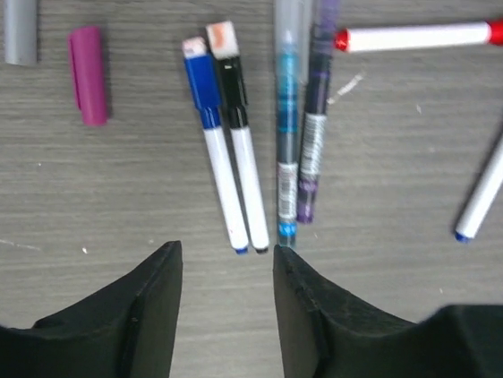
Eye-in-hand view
How far away does the pen @ (200, 66) sit from the point where this was shot? Measure in centimetres. Digits only.
16.9
Now find how far the magenta cap @ (86, 62) is from the pen @ (200, 66). Measure in centimetres. Digits only.
4.9
What gripper opening do I need for the magenta cap? Measure in centimetres. Digits only.
1.3
Give the true size of the magenta cap along its longest axis. Measure in centimetres. Digits only.
4.1
Report the depth value at the magenta cap. Measure in centimetres. Digits only.
16.6
